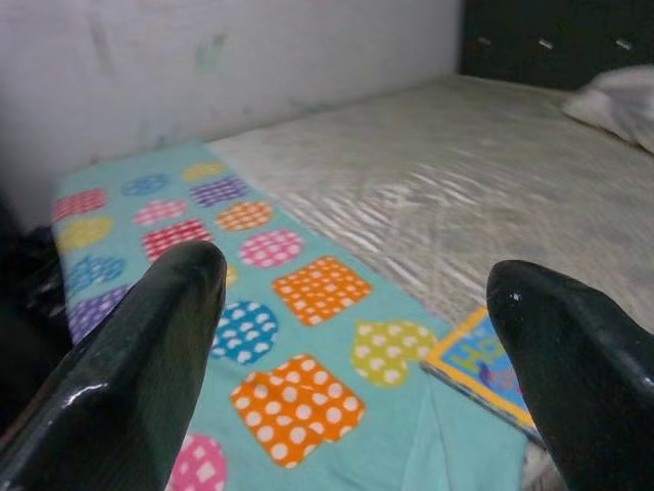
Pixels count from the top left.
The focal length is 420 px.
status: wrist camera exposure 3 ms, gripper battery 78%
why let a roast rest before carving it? Resting helps the meat hold on to its juices when it's cut.
Give the depth of the surface at (517, 189) relative to the camera. 89.3 cm
how far between the surface at (97, 366) and the book @ (489, 363) 52.0 cm
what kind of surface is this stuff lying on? wrinkled, shiny pale covering, maybe a mattress
From the camera's point of view, is the book @ (489, 363) more than 80 cm away? no
Is it more than 100 cm from the camera to the surface at (462, 235)? no
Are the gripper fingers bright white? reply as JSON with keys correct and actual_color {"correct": false, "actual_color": "black"}
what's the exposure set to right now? 3 ms
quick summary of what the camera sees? Two dark gripper fingers over a teal cloth printed with colorful hearts, circles and squares, with a bright book-like item at its edge and a pale wall behind.
